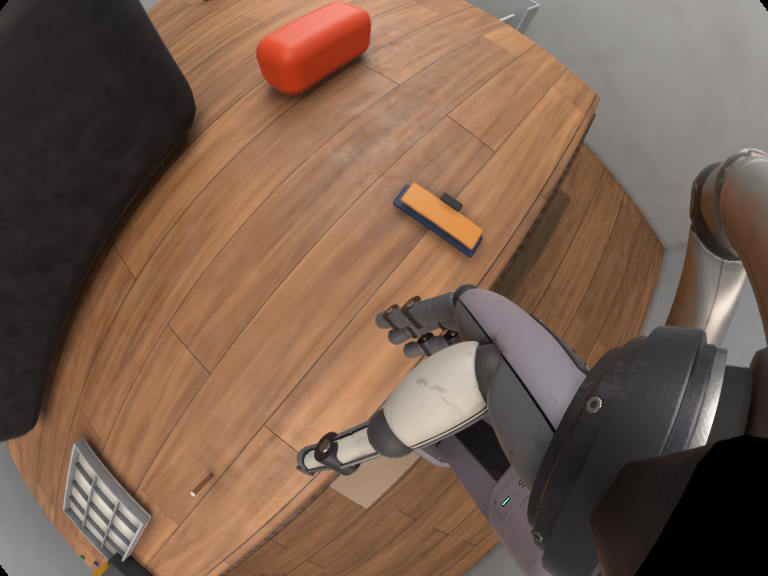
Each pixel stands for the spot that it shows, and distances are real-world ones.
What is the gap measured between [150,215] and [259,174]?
0.264 m

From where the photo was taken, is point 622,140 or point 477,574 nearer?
point 477,574

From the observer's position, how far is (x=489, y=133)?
530mm

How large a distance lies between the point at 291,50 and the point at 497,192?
1.581 feet

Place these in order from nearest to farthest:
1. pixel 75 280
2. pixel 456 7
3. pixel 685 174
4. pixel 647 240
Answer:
pixel 75 280 → pixel 456 7 → pixel 685 174 → pixel 647 240

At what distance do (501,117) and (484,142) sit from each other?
0.106 metres

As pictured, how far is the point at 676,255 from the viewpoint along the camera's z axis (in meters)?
1.308

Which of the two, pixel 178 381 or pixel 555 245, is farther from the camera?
pixel 555 245

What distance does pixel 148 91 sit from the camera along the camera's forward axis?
0.269 m

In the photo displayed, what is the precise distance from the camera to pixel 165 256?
44.0 cm

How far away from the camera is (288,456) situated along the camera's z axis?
42.1cm

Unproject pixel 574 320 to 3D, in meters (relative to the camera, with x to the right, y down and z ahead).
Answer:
(1.031, 0.176, 1.300)

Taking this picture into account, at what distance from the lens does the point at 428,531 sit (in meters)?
1.101

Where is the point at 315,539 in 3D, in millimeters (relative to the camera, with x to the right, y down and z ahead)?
(-356, 1307, 1045)

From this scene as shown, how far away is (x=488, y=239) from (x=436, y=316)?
0.414 metres

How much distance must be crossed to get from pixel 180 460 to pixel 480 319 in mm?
630

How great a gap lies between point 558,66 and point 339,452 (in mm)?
1102

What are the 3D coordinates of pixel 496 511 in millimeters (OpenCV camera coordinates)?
(159, 316, 294)

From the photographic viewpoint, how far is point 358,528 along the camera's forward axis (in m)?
1.077

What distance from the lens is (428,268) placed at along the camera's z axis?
1.578 feet

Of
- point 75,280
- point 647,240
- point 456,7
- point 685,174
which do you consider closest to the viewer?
point 75,280

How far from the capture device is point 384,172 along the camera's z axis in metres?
0.495
